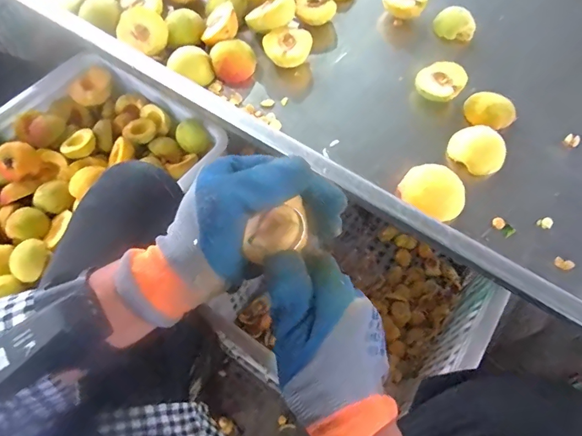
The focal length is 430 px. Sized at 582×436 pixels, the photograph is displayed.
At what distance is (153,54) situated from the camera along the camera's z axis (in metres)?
0.554

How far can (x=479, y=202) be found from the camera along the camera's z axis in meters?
0.483

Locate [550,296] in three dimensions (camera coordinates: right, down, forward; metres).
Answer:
(0.223, 0.068, 0.378)

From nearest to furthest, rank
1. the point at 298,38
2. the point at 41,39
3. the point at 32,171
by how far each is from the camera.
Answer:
the point at 298,38 → the point at 32,171 → the point at 41,39

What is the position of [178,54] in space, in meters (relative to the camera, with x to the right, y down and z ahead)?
(-0.142, -0.206, 0.542)

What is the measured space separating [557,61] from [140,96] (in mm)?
630

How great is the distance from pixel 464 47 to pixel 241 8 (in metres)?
0.305

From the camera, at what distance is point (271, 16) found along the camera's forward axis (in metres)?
0.550

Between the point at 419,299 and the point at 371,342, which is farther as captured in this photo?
the point at 419,299

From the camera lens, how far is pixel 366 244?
862 mm

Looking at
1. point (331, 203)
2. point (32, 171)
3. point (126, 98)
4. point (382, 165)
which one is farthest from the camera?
point (126, 98)

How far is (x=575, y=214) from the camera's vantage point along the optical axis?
1.507ft

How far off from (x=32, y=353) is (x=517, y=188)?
475 mm

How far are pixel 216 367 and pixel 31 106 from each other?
1.765ft

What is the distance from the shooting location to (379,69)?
1.838 ft

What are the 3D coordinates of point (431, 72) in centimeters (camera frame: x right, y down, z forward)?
(16.8, -17.5, 52.2)

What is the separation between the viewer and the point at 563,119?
0.521m

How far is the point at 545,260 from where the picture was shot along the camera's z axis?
0.446m

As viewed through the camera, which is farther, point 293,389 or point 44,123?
point 44,123

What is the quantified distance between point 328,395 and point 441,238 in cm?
20.5

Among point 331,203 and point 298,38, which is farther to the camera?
point 298,38

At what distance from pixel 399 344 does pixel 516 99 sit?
433 millimetres

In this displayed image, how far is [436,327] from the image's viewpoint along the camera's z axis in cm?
76.2
